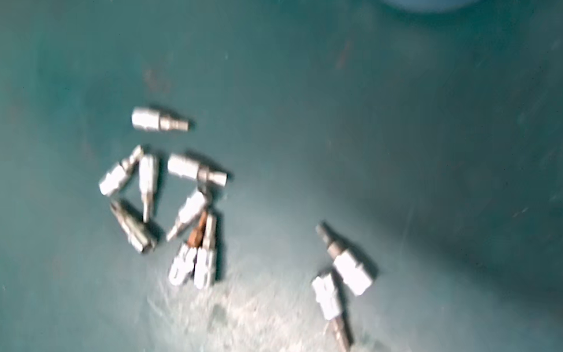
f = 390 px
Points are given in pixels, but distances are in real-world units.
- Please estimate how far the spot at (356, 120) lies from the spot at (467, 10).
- ~6.3 centimeters
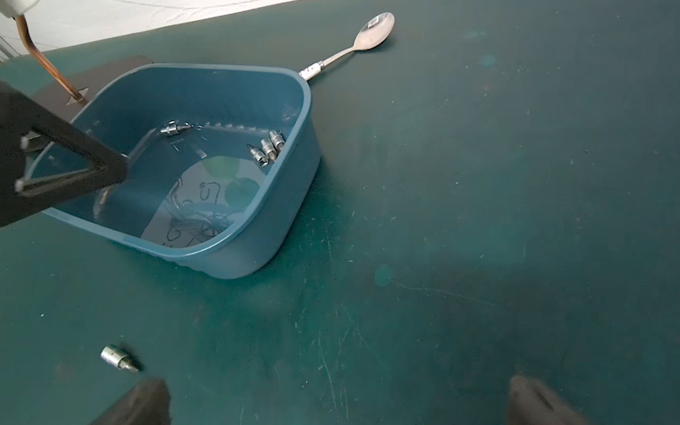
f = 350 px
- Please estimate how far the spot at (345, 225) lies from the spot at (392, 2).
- ~30.9 centimeters
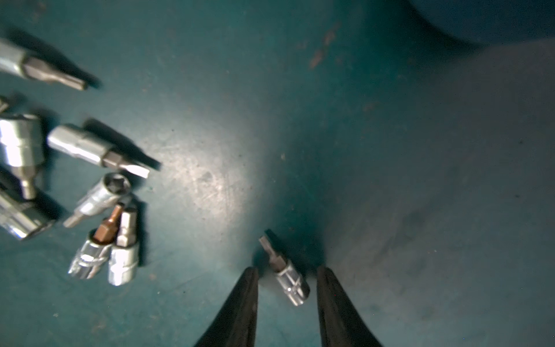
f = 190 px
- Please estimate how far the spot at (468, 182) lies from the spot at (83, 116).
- ~17.3 centimeters
